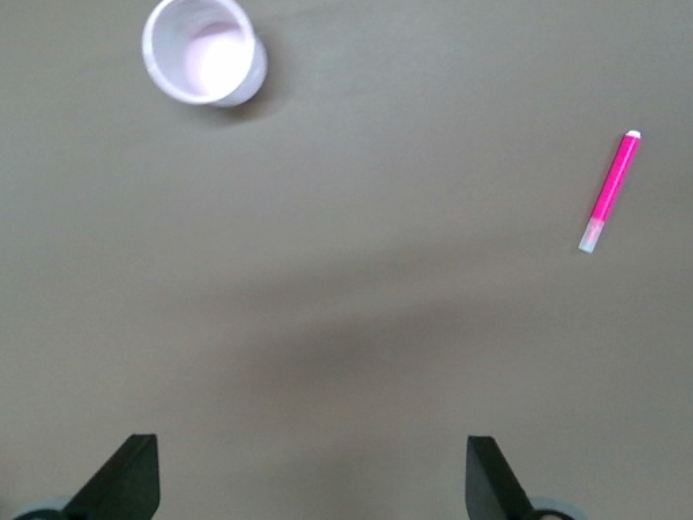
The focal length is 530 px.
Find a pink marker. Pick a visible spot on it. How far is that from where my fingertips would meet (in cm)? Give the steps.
Where the fingertips would meet: pixel (314, 448), depth ≈ 16.4 cm
Pink marker: pixel (630, 143), depth ≈ 52.6 cm
Forward = object depth - fingertip depth = 52.6 - 16.4 = 36.2 cm
Right of the fingertips ≈ 29.7 cm
Down from the fingertips ≈ -17.0 cm
Distance = sqrt(forward^2 + right^2 + down^2) = sqrt(36.2^2 + 29.7^2 + (-17.0)^2) = 49.8 cm
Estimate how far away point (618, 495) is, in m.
0.619
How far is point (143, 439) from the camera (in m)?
0.144
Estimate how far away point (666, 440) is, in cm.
60.4
